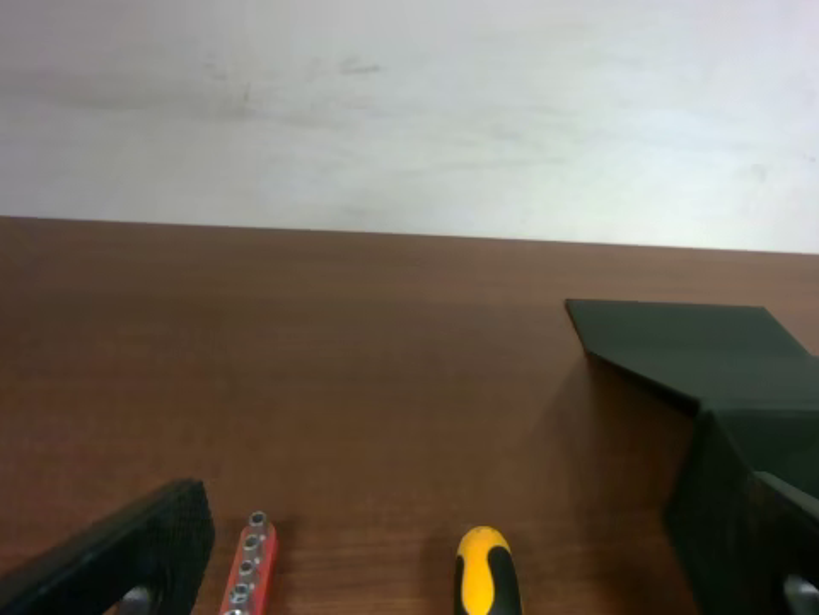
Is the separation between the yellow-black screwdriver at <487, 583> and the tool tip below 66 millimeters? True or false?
false
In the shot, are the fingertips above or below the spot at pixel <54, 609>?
above
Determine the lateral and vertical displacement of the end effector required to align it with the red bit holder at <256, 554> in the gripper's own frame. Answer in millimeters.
left 101 millimeters, down 140 millimeters
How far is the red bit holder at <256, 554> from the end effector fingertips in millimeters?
approximately 203 millimeters
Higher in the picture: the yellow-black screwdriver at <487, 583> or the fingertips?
the fingertips
